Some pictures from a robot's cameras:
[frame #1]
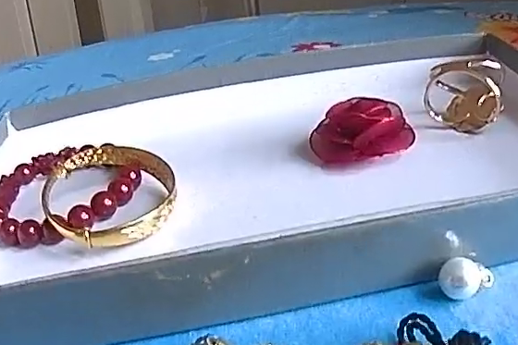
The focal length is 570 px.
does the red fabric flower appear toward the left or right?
right
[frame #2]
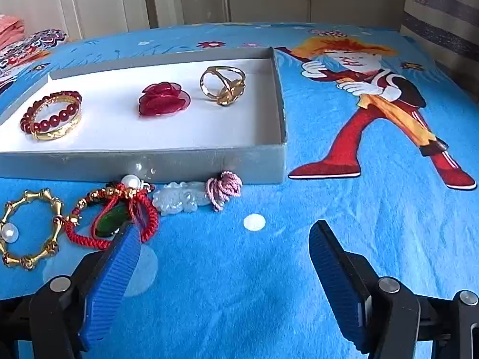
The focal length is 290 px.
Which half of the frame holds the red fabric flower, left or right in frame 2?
left
